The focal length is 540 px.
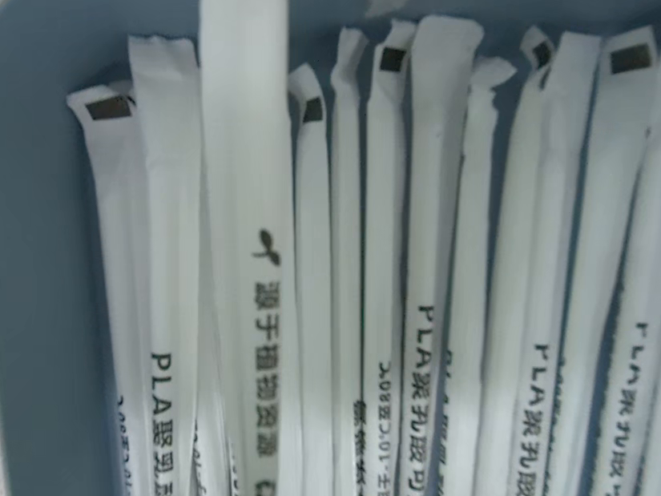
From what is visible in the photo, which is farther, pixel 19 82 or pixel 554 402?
pixel 554 402

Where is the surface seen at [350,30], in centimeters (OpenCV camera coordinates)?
(0.4, -4.5, 12.5)

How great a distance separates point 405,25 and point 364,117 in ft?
0.067

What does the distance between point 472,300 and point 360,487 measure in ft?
0.176

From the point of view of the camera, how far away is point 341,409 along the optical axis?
13.7cm

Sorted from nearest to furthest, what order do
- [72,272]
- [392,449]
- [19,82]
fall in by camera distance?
1. [19,82]
2. [72,272]
3. [392,449]

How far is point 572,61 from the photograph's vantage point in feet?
0.437

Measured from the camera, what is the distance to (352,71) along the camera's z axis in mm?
130

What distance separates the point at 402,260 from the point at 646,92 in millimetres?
65

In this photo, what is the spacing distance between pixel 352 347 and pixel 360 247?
23mm

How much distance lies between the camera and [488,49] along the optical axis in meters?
0.134

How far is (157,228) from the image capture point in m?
0.125

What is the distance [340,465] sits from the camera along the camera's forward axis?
0.139 metres

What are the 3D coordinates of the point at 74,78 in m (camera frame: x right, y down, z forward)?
(-0.058, -0.036, 0.117)

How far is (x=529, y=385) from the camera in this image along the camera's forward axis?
142 millimetres

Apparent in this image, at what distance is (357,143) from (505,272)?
0.046 meters

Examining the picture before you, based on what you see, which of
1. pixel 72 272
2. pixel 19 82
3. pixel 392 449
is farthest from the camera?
pixel 392 449

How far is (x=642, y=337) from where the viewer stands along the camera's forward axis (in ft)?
0.472

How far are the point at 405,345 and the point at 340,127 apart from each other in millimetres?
53

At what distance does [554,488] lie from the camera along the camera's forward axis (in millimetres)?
148

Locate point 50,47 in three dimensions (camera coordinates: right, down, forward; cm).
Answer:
(-5.6, -3.8, 10.2)

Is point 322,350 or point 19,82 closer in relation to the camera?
point 19,82
